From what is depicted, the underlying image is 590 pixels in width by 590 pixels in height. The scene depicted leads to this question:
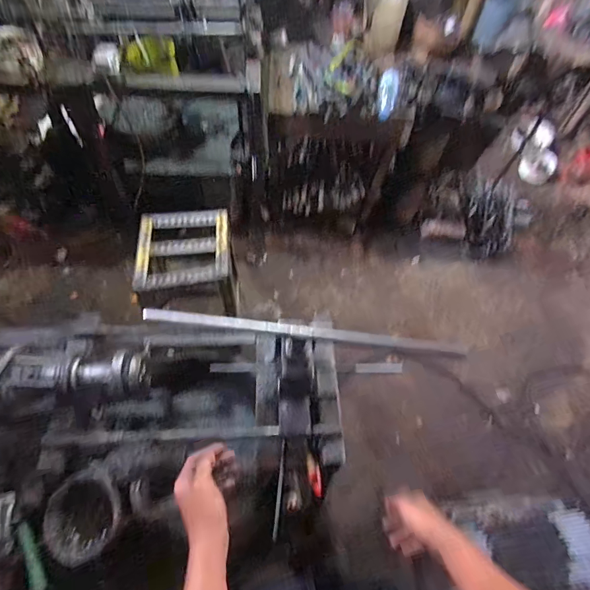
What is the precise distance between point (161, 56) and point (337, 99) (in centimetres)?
86.8

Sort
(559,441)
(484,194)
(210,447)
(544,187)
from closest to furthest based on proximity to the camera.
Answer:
(210,447)
(559,441)
(484,194)
(544,187)

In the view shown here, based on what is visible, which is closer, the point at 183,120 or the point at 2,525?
the point at 2,525

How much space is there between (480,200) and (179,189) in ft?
4.400

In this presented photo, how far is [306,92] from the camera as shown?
1315 mm

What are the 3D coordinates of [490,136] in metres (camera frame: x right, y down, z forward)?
(0.742, -0.602, 1.426)

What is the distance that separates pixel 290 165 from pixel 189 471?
1272mm

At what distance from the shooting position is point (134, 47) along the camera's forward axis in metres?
1.652

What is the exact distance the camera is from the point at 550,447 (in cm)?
141.1

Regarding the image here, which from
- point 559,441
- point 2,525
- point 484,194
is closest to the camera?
point 2,525

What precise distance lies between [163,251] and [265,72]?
0.807 metres

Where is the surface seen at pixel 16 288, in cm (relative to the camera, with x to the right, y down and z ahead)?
(-114.9, -2.9, 155.4)

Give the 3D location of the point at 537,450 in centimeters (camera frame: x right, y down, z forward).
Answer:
(90.9, 58.3, 141.0)

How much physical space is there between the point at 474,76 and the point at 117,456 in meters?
1.481

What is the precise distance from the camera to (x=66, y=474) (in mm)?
656

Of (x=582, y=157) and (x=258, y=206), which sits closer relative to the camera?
(x=258, y=206)

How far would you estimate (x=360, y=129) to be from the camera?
142.5 cm

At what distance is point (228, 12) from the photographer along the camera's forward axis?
1289 millimetres

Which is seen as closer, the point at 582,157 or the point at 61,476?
the point at 61,476

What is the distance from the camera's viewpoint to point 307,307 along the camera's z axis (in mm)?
1695

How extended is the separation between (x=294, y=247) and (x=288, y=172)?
32.2cm

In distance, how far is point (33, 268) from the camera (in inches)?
63.21

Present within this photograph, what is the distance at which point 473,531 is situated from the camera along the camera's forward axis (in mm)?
925
